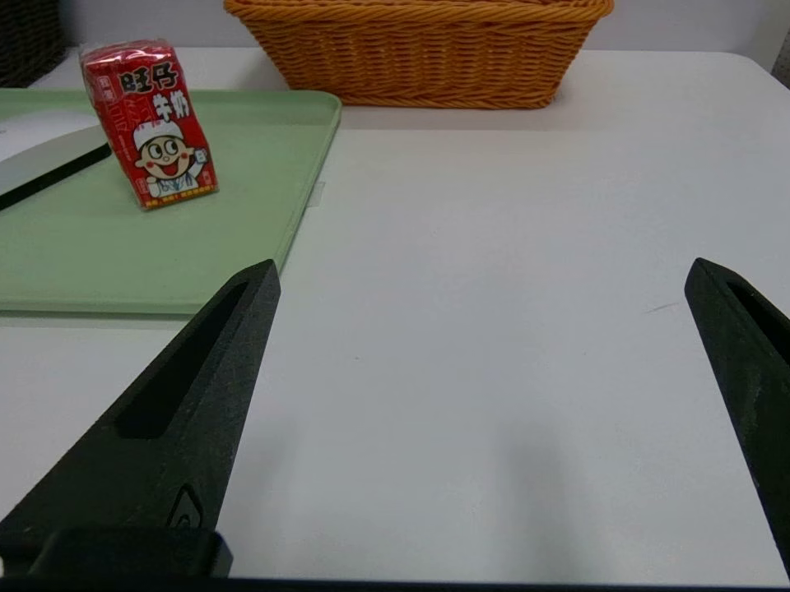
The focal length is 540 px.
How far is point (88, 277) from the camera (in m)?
0.287
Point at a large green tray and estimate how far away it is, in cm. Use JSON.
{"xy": [73, 253], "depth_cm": 30.3}
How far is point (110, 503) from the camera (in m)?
0.062
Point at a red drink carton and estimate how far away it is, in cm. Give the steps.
Position in the image: (132, 71)
Edge pixels: (107, 136), (192, 106)
Apparent span = √((192 - 107)² + (136 - 106)²) = 90 px
True span ≈ 5.0 cm
Depth = focal length × true span / apparent span = 540 × 5.0 / 90 = 30.0 cm
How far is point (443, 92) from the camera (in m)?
0.441
